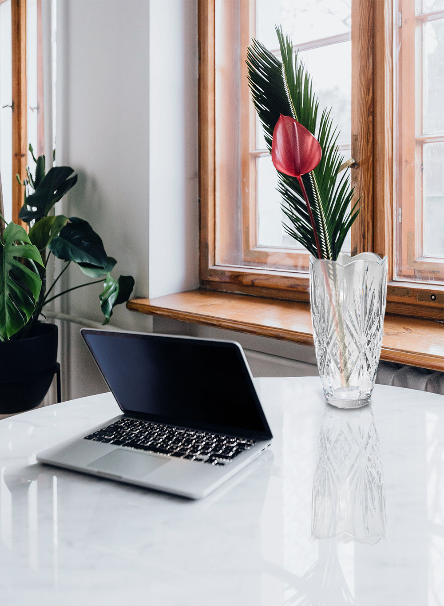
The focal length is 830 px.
<question>In this picture, how far from the camera is the red anthurium flower at (297,157)? Use meters. Round it.</question>
<answer>around 1.2 m</answer>
<question>What depth would a depth sensor at the camera report for the green palm frond at (323,180)? Use meters. Round it.</question>
<answer>around 1.4 m</answer>
<question>What's the depth to the laptop keyboard at (172,440)? Use meters. Round it.</question>
<answer>around 1.2 m</answer>
<question>From the camera, how far is the open laptop screen at (180,381)? Use meters. Round it.</question>
<answer>around 1.2 m</answer>
<question>checking depth order, the crystal glass vase at (348,324) or point (300,480) nearer the camera?</question>
<answer>point (300,480)</answer>
<question>Give me the depth of point (129,412). Use meters. Round it.</question>
<answer>around 1.3 m</answer>
